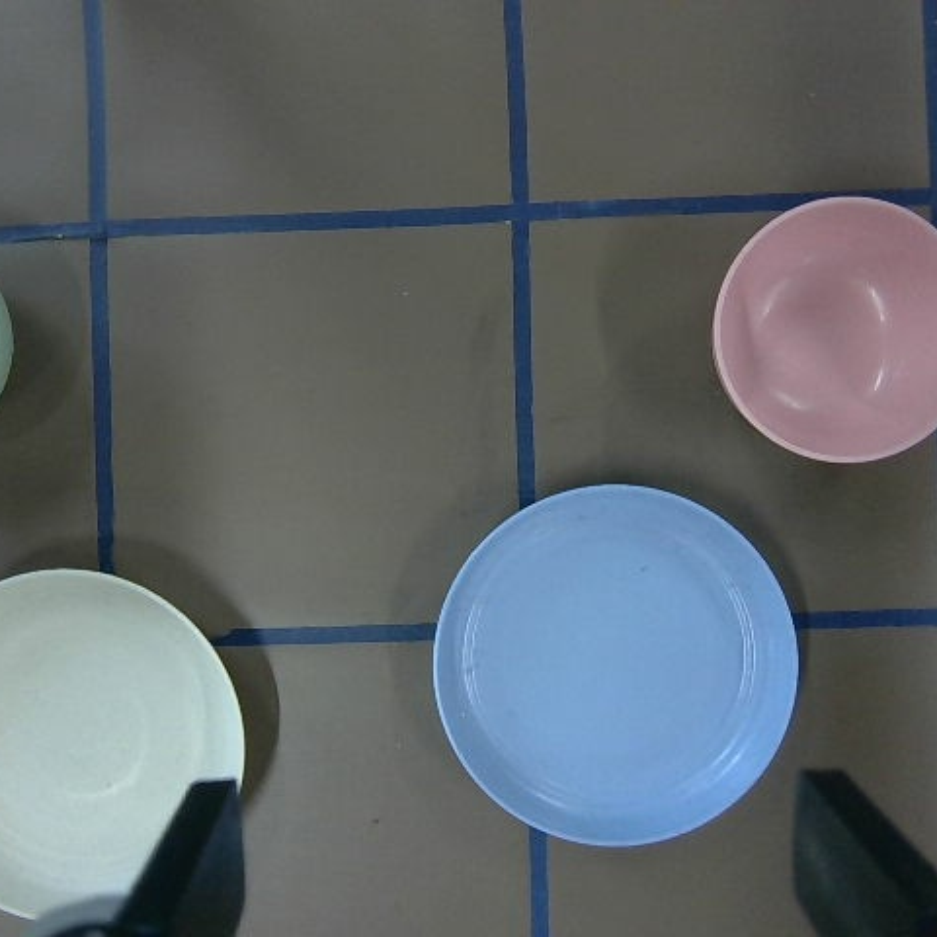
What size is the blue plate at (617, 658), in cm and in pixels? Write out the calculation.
Actual span ≈ 20.2 cm
Edge pixels: (434, 665), (797, 665)
Apparent span = 797 - 434 = 363 px
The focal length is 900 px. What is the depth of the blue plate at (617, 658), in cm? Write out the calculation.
Depth = focal length × actual span / apparent span = 900 × 20.2 / 363 = 50.1 cm
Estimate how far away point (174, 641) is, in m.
0.514
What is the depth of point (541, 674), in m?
0.520
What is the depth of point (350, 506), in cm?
52.6
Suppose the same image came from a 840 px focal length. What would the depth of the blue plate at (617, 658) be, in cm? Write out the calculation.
Depth = focal length × actual span / apparent span = 840 × 20.2 / 363 = 46.7 cm
